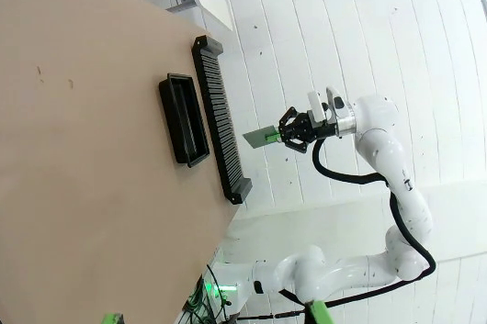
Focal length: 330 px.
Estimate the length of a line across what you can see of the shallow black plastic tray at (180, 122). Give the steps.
Real size: about 19.0 cm
Edge pixels: (174, 74), (195, 165)
Apparent size = sqrt((195 - 174)^2 + (165 - 74)^2) = 93 px
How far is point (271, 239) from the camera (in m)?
2.200
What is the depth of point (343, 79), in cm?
182.0
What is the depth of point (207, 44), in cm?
81.3
